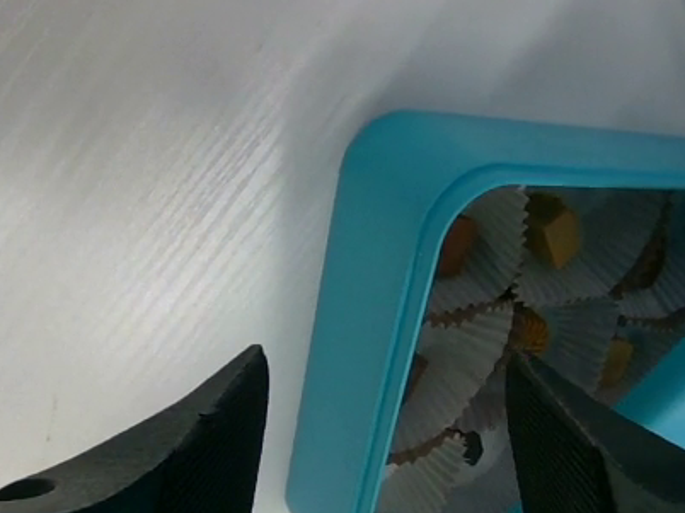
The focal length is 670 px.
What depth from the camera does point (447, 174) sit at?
177mm

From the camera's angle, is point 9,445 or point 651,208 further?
point 651,208

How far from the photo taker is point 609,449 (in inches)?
3.42

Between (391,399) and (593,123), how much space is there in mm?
138

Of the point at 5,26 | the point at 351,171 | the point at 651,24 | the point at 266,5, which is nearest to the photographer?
the point at 5,26

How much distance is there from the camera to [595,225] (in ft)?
0.864

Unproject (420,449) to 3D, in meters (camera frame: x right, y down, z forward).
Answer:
(0.029, 0.073, 0.248)

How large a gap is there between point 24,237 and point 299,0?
9.9cm

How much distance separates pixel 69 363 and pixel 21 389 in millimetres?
15

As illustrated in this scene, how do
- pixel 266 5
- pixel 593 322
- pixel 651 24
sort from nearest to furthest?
pixel 266 5 → pixel 651 24 → pixel 593 322

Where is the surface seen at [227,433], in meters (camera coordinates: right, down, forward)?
(-0.019, 0.030, 0.115)

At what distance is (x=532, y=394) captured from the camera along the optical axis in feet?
0.401

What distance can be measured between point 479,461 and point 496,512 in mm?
24

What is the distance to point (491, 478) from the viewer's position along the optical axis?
1.003 ft

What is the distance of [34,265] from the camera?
193 mm

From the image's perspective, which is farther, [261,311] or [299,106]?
[261,311]

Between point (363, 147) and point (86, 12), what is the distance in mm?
83

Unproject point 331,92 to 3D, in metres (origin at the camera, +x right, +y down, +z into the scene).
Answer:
(-0.003, -0.049, 0.205)

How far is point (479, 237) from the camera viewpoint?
234mm

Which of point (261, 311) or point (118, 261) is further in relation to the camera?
point (261, 311)

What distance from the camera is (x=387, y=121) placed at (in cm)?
21.1

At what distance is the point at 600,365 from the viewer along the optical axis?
10.63 inches

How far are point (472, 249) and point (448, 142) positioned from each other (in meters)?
0.056
